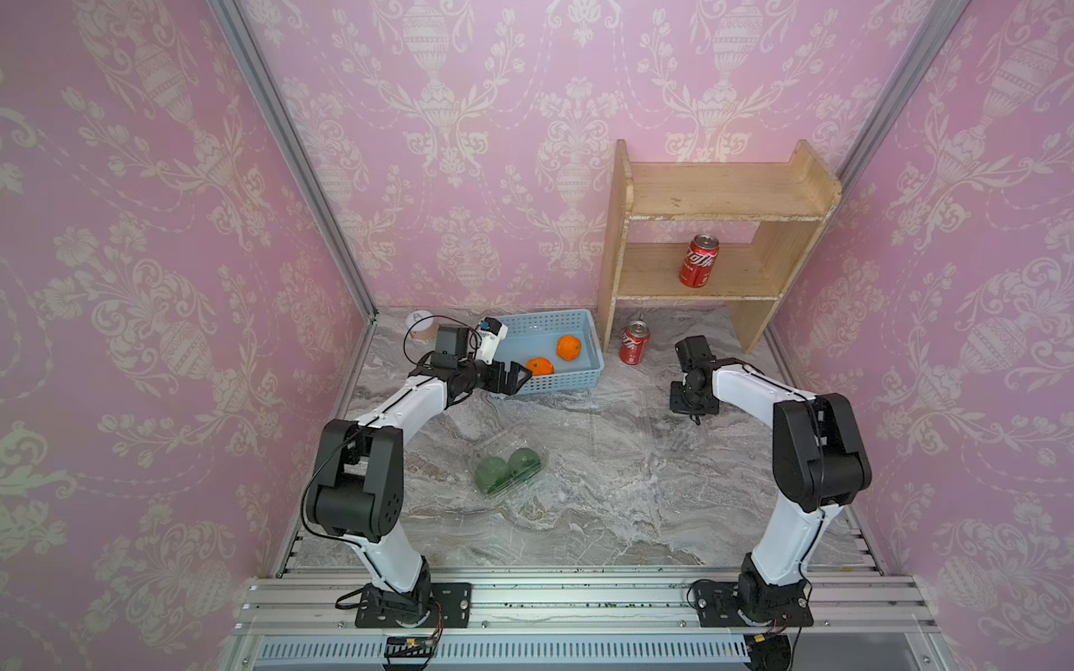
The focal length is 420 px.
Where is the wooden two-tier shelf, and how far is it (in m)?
(754, 278), 0.998 m
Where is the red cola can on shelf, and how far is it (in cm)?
(696, 272), 95.0 cm
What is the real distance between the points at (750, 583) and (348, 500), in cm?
61.8
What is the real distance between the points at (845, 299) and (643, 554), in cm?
73.3
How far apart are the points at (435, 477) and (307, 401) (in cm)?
35.8
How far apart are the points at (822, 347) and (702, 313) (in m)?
0.314
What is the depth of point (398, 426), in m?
0.529
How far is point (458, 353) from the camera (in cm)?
76.6
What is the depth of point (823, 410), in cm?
55.1
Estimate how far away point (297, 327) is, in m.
0.929
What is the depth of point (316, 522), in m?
0.487
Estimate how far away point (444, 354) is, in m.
0.745
